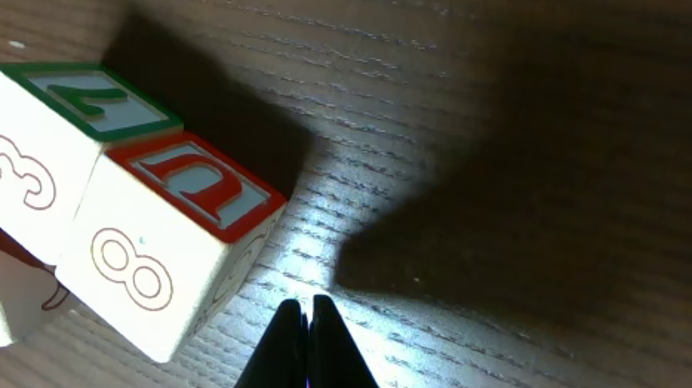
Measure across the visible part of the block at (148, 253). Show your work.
Actual size ≈ 4.1 cm
Edges: (104, 318), (218, 151)
Size in the image = √((218 - 104)² + (318 - 151)²) = 202 px
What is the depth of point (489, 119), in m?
0.089
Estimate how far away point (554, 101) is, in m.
0.085
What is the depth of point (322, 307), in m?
0.086
